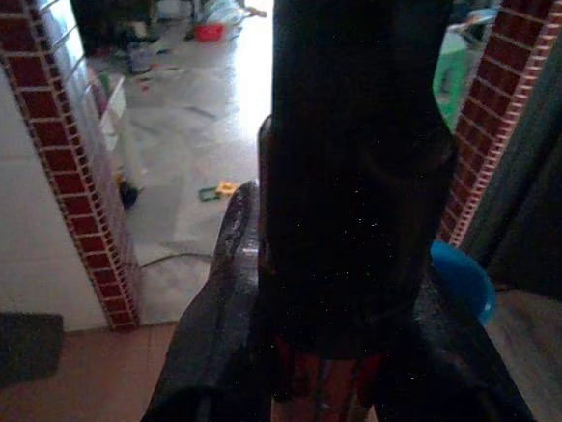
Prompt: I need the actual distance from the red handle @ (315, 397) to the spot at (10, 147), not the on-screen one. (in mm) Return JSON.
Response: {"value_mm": 759}

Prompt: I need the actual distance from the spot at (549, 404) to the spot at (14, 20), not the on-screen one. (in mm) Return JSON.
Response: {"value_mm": 1235}

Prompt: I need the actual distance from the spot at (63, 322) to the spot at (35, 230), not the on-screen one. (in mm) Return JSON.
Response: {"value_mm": 288}

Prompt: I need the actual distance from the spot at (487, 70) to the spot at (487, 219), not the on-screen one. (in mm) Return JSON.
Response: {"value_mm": 375}

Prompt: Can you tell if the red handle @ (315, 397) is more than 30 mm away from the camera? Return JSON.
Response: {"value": true}

